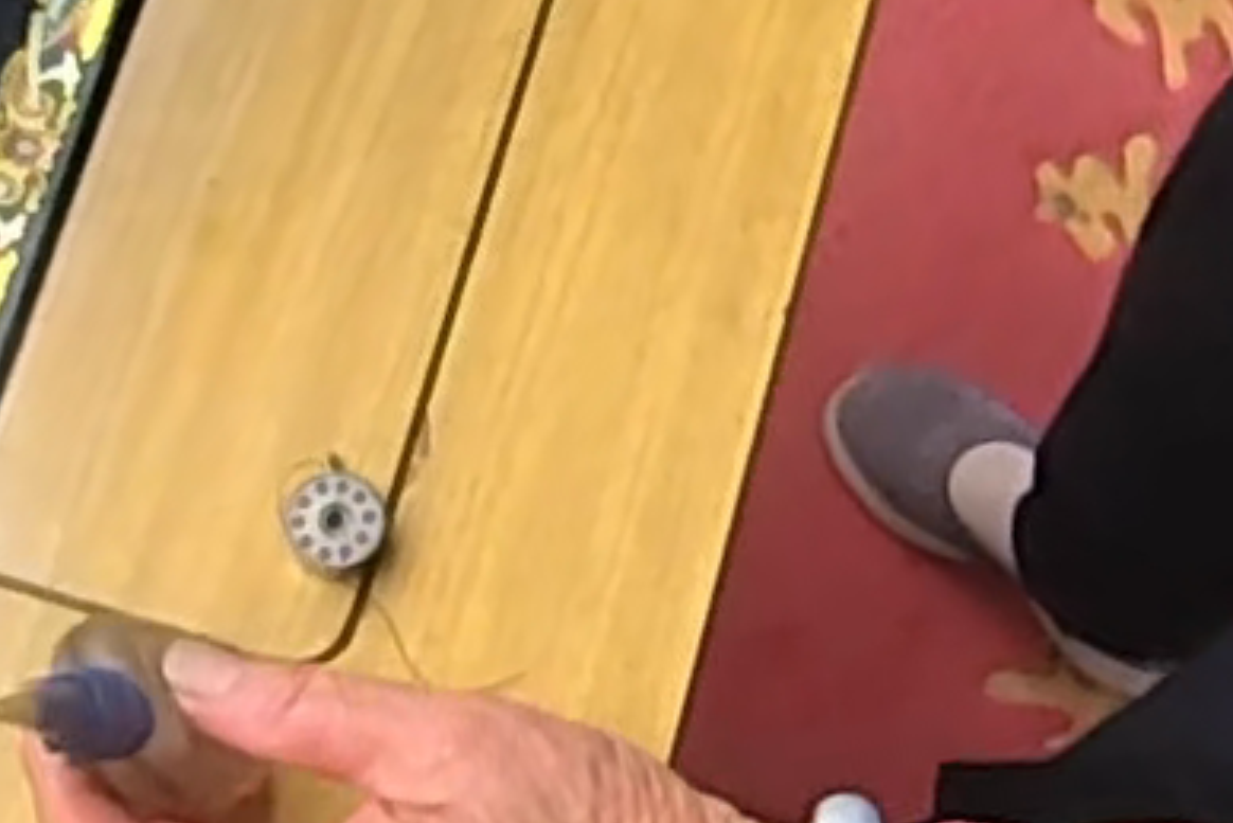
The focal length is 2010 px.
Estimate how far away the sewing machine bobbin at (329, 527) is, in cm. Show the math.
Opposite edges: (334, 461), (334, 579)
True size: about 2.7 cm
Size in the image = 579 - 461 = 118 px
Distance from the camera = focal length * true size / size in the image = 2010 * 2.7 / 118 = 46.0 cm
